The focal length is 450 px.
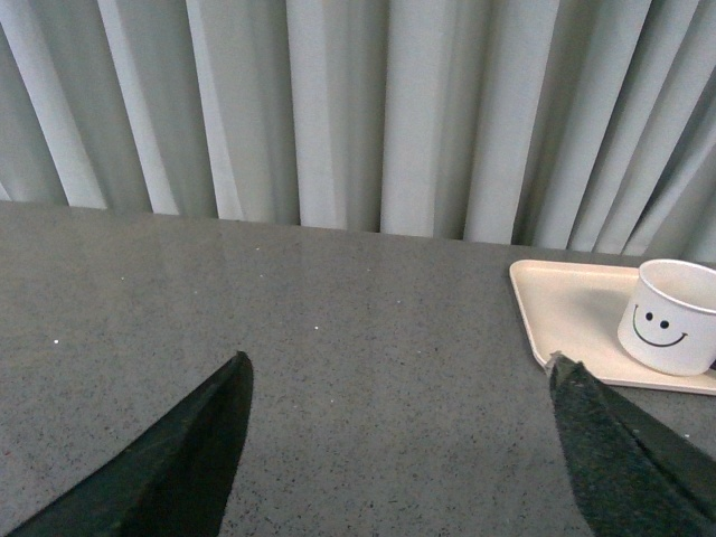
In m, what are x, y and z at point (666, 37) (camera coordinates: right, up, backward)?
(0.340, 0.262, -0.488)

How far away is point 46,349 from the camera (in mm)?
452

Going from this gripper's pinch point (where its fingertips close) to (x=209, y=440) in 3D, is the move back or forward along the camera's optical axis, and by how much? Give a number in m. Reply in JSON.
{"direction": "back", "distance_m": 0.024}

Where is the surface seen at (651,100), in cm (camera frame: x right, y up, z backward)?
(34.9, 20.8, -52.5)

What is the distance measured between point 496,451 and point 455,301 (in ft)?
0.694

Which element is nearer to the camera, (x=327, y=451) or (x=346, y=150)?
(x=327, y=451)

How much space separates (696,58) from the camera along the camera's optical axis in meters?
0.500

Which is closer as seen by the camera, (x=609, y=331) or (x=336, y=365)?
(x=336, y=365)

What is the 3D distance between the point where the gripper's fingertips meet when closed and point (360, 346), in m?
0.367

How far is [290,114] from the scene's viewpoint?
639 mm

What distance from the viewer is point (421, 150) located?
604mm

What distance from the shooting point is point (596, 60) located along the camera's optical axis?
518 mm

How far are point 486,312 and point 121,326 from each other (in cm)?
41.1

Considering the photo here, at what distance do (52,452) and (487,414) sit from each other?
0.358 meters

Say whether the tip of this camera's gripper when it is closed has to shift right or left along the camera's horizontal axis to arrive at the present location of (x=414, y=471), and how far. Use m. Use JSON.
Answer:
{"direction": "right", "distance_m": 0.035}

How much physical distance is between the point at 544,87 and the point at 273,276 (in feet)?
1.362

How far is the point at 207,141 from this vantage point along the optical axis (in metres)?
0.635

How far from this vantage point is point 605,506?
0.259 feet

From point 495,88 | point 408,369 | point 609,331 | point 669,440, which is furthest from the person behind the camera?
point 495,88

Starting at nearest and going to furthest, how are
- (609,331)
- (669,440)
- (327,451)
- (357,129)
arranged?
(669,440)
(327,451)
(609,331)
(357,129)

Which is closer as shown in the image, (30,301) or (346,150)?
(30,301)

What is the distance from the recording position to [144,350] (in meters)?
0.454

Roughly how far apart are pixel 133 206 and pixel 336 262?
1.316 feet

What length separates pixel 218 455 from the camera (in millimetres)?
82

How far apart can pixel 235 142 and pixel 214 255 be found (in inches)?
6.39

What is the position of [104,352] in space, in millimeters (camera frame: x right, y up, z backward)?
(-256, -79, -450)

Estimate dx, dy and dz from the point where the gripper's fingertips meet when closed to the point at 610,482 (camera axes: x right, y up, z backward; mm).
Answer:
(36, -15, 24)
